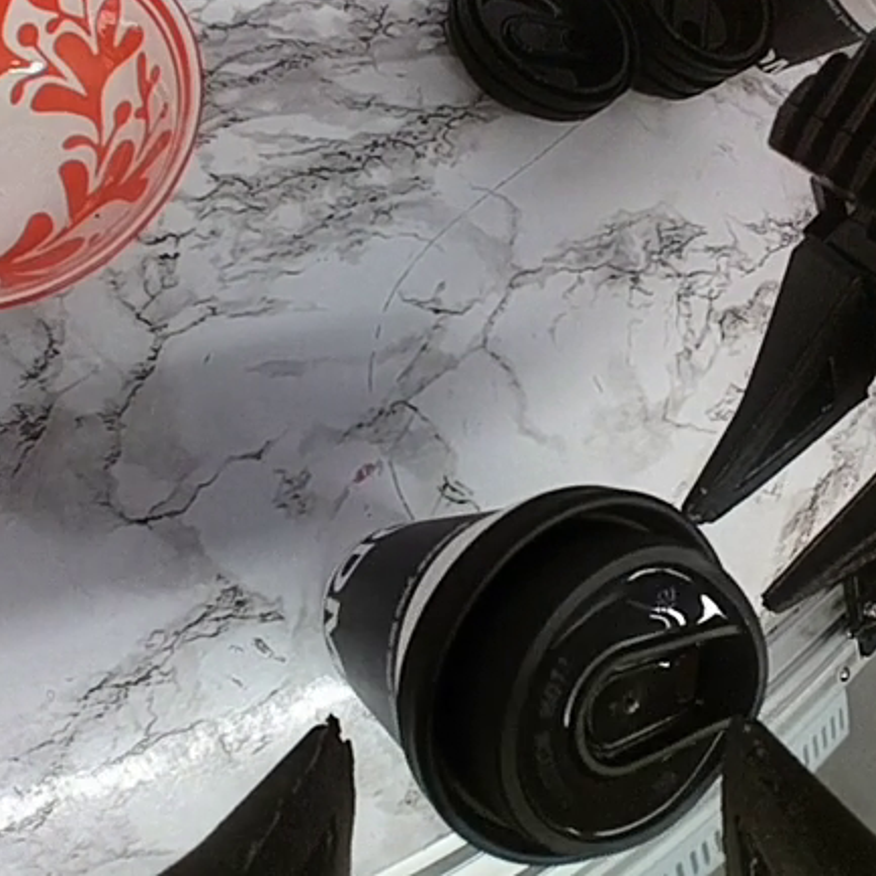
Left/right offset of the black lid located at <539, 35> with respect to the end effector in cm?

Probably 0.2 cm to the right.

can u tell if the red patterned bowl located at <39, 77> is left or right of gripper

Left, I think.

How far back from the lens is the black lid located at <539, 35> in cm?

Looks like 28.1 cm.

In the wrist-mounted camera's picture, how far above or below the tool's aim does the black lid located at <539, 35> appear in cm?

About 12.3 cm up.

